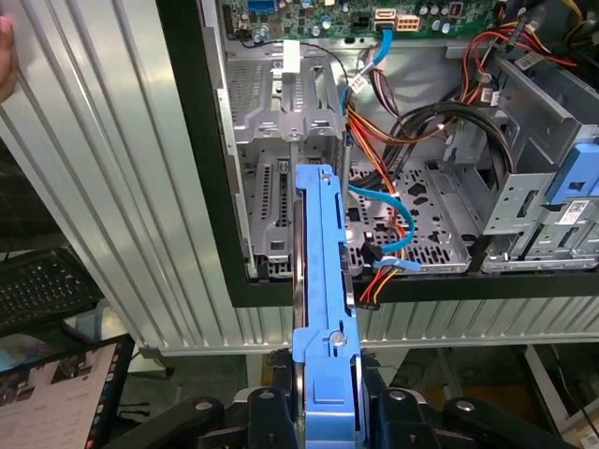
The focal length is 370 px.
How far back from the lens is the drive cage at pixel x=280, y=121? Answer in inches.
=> 10.0 inches
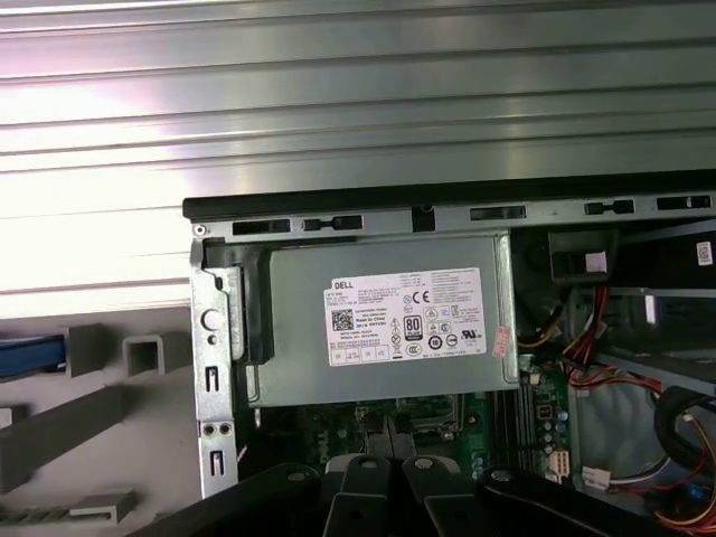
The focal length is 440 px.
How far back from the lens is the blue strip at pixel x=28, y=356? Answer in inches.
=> 11.6 inches
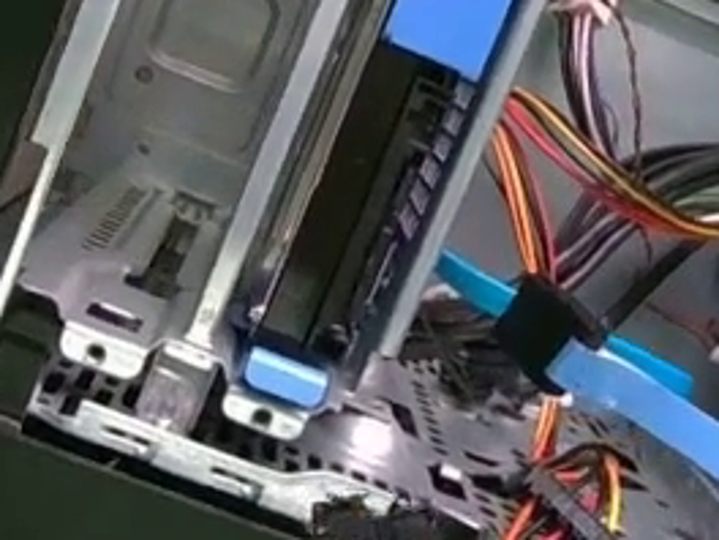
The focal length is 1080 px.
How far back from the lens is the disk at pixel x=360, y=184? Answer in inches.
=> 8.5 inches
